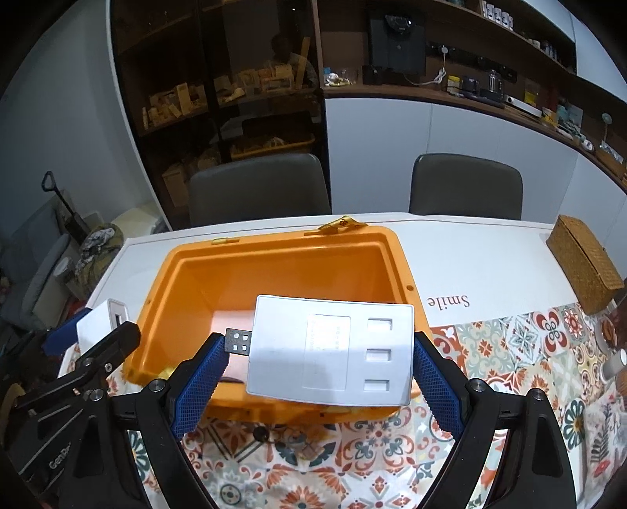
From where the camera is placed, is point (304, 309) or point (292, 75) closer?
point (304, 309)

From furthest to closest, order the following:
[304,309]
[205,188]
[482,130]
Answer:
[482,130]
[205,188]
[304,309]

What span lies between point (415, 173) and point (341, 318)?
1.678ft

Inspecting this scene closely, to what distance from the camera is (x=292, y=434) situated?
0.243 meters

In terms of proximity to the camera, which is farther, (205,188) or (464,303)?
(205,188)

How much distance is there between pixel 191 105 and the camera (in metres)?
0.749

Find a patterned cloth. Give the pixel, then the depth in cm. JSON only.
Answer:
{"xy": [510, 345], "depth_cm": 29.3}

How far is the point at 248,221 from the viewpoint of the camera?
570mm

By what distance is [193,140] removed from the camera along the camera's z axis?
3.797 ft

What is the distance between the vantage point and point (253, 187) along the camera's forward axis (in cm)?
58.4

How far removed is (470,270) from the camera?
409 millimetres

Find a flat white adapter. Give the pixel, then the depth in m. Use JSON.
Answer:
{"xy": [331, 349], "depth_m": 0.103}

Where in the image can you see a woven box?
(584, 262)

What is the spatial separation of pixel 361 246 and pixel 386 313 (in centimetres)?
18.5

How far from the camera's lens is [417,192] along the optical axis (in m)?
0.515

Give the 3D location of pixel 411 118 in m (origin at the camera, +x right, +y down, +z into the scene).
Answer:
(0.345, -0.552, 0.708)

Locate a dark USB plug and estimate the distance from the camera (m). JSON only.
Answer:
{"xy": [238, 342], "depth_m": 0.107}

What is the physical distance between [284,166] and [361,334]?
1.811 ft

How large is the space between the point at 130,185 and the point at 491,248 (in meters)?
1.926

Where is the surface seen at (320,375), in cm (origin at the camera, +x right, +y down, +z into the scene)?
(0.2, 4.6, 9.9)

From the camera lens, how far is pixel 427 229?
1.639 feet
